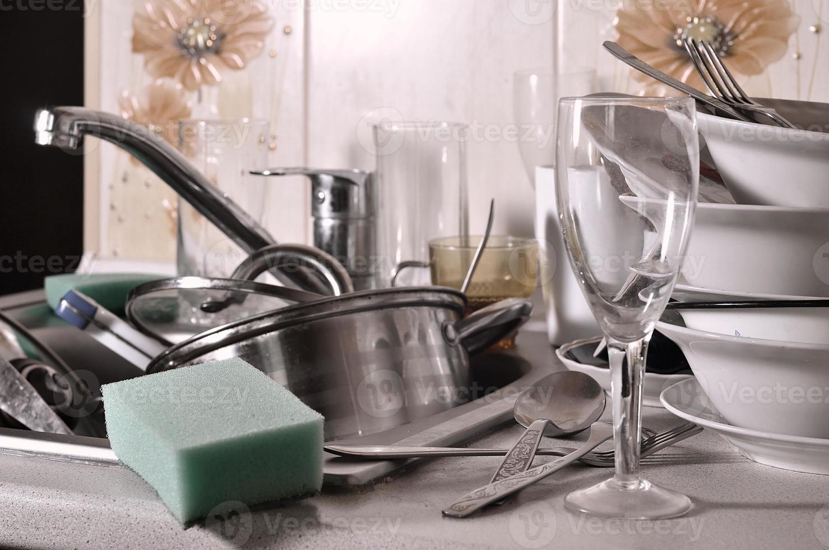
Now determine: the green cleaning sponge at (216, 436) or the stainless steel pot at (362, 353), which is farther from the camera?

the stainless steel pot

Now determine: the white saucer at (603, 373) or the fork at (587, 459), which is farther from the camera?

the white saucer

